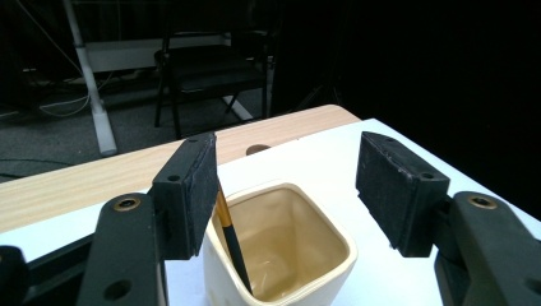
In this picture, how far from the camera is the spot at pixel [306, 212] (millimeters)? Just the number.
209

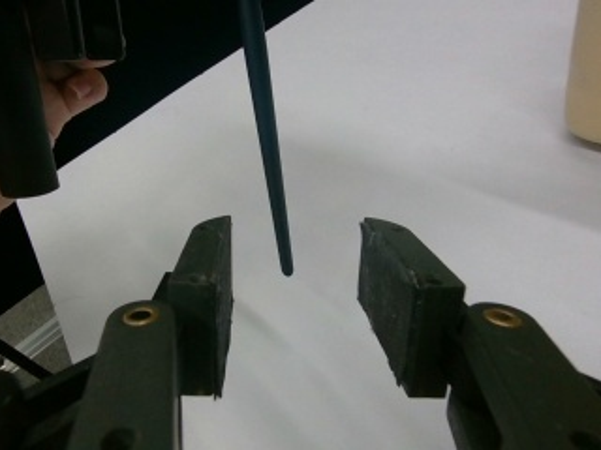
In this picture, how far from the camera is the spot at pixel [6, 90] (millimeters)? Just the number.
145

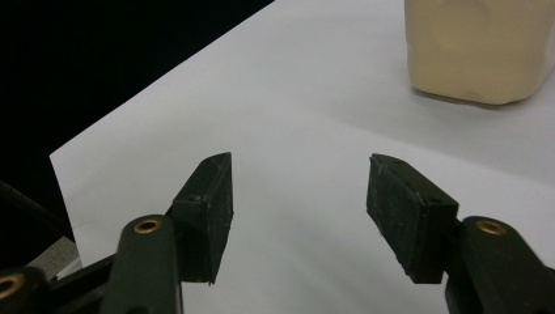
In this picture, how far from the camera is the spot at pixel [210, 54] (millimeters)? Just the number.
472

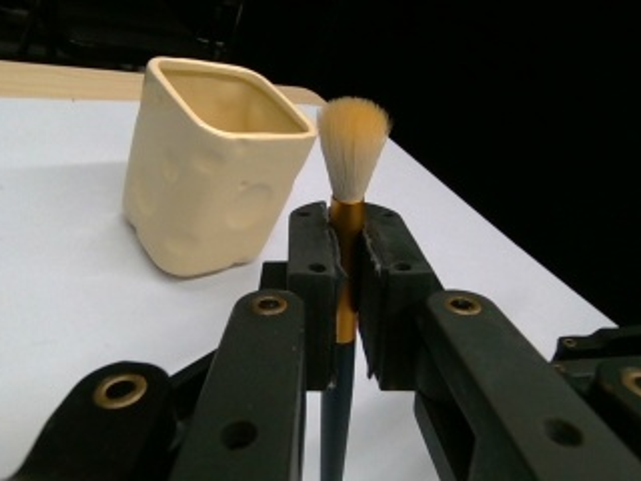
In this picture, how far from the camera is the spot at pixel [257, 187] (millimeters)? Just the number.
246

